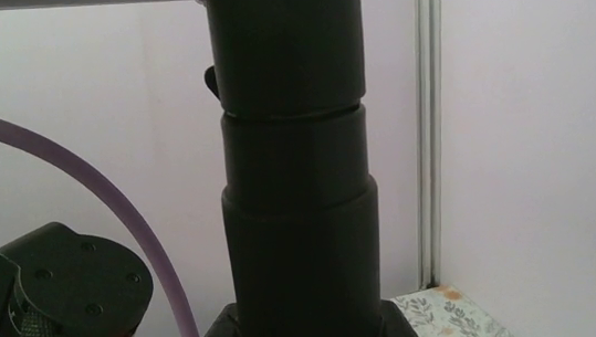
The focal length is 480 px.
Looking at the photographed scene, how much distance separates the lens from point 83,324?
0.192 m

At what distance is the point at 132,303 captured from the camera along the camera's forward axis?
21.0 centimetres

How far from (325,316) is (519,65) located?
62.1 cm

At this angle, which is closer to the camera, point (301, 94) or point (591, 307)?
point (301, 94)

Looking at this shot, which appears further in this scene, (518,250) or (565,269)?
(518,250)

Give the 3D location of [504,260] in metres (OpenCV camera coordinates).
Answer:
(0.304, 0.135, 0.692)

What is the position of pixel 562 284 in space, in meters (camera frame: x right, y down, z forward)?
(0.334, 0.147, 0.593)

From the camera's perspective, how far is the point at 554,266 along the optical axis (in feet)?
1.966

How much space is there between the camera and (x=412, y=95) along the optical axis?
79.9cm

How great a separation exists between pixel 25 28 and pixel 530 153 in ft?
2.213

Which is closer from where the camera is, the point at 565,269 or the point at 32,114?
the point at 565,269

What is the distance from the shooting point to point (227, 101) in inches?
2.88

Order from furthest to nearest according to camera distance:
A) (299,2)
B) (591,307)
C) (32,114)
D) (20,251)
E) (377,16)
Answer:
(377,16), (32,114), (591,307), (20,251), (299,2)

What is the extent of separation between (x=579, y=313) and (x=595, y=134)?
0.223 meters

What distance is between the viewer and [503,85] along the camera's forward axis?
639mm

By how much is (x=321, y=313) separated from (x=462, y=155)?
2.370ft

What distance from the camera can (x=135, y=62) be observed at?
661 millimetres

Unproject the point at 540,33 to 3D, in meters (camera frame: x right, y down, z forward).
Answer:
(0.293, -0.163, 0.566)

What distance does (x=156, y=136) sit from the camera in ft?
2.274

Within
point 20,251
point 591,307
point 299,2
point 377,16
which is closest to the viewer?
point 299,2

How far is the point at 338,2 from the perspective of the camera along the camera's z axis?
68 millimetres

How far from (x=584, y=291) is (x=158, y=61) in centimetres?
62.5
